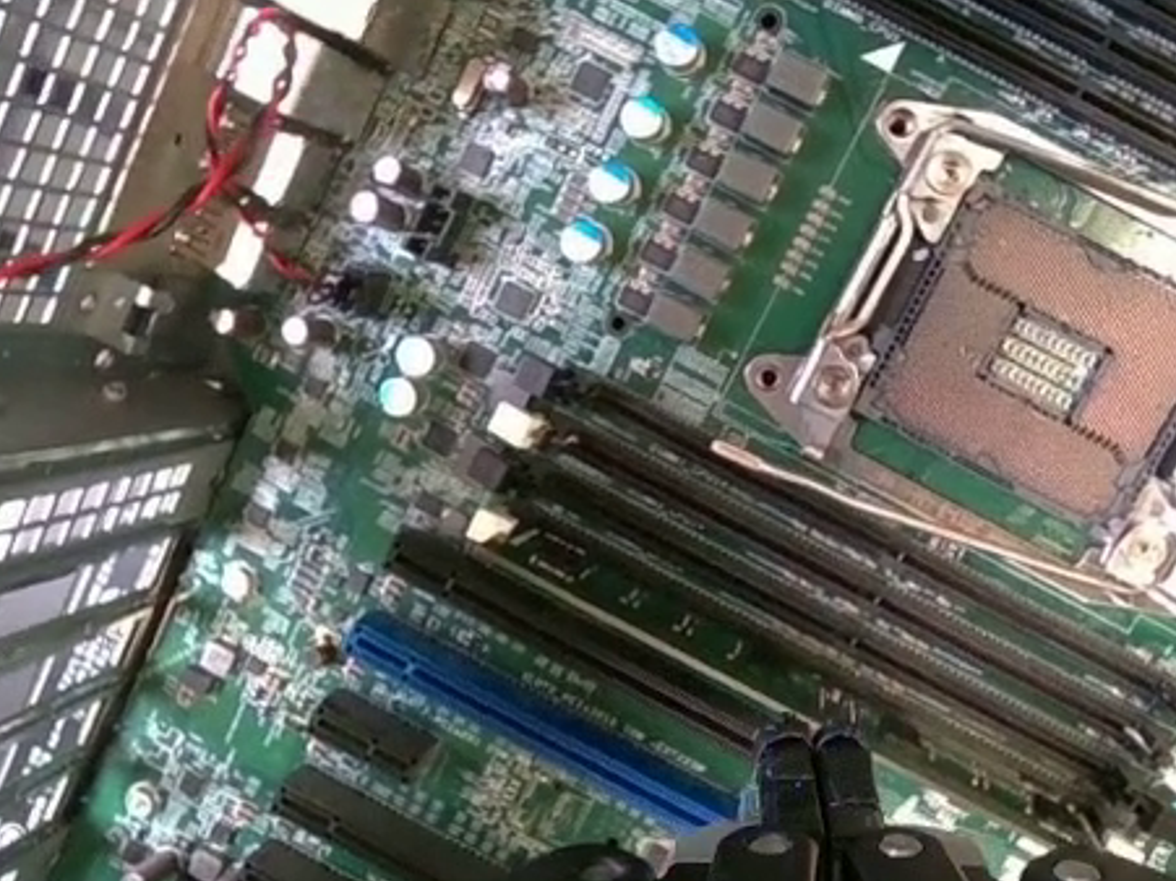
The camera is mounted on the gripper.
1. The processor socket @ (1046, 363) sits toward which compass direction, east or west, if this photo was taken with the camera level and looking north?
east
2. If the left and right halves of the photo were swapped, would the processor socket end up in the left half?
yes
